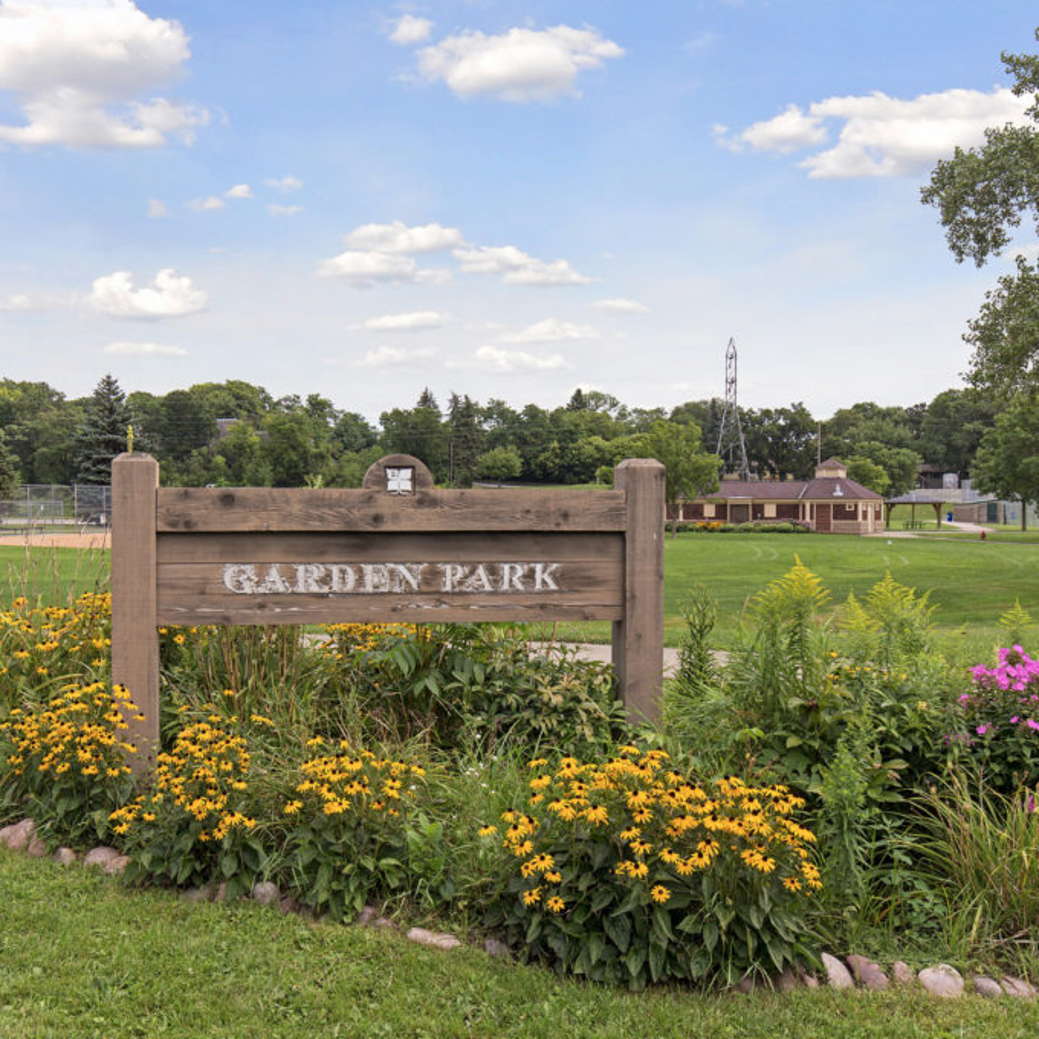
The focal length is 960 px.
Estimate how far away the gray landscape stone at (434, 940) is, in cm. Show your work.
Edges: (406, 933), (462, 945)
True size: about 21.4 cm
Size in pixels = sqrt((462 - 406)^2 + (945 - 933)^2) = 57 px
Depth = focal length * true size / size in pixels = 960 * 21.4 / 57 = 360.4 cm
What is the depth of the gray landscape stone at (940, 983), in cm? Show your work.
Edges: (917, 980), (964, 980)
True size: about 16.6 cm
Size in pixels = 964 - 917 = 47 px
Depth = focal length * true size / size in pixels = 960 * 16.6 / 47 = 339.1 cm
